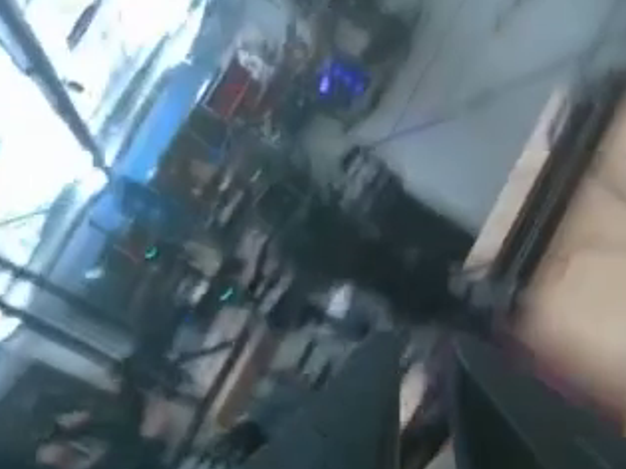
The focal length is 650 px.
Estimate the distance from the camera to the spot at <410, 34>. Report lengths in centimetres.
approximately 305 centimetres
Estimate the distance from the camera to the spot at <92, 257>. Report lengths in centimetres.
approximately 279 centimetres
Estimate the distance from the camera to the spot at <601, 249>. Report lengths in centimetres.
approximately 69 centimetres
Estimate the distance from the camera to the spot at <58, 126>. Report lengths in centimetres.
approximately 283 centimetres
Estimate the distance from the camera to the spot at <76, 167>. Report lengths in centimetres.
approximately 282 centimetres
Estimate the distance from the camera to the spot at <44, 301>. Report lengths in centimetres.
approximately 275 centimetres
Tell me how far it is between the spot at <44, 301> and the spot at <555, 189>. Report lengths in centimetres.
approximately 241 centimetres
